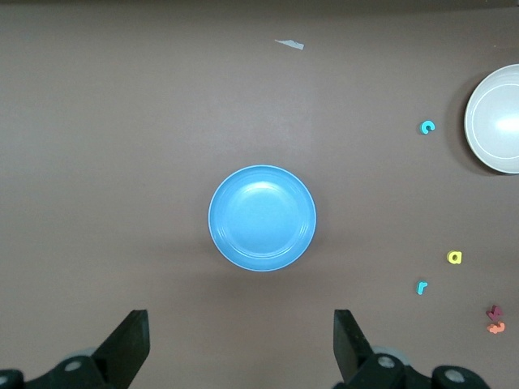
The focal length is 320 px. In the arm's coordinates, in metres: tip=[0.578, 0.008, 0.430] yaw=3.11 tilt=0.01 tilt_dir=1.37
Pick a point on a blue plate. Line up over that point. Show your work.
Blue plate: pixel (262, 208)
Where the gripper would land: (257, 207)
Gap right in the image ≈ 0.009 m
Gap up in the image ≈ -0.003 m
Image right, in the arm's axes = (cos(yaw), sin(yaw)) = (cos(3.11), sin(3.11)) = (-1.000, 0.032)
Image up, in the arm's axes = (-sin(yaw), cos(yaw)) = (-0.032, -1.000)
Move = gap right × image right + gap up × image up = 0.009 × (-1.000, 0.032) + (-0.003) × (-0.032, -1.000) = (-0.009, 0.003) m
Goal = tip + move = (0.578, 0.008) + (-0.009, 0.003) = (0.569, 0.011) m
Length of the move = √((-0.009)² + 0.003²) = 0.009 m
Lined up before moving (within 0.02 m)? 0.009 < 0.02, so yes
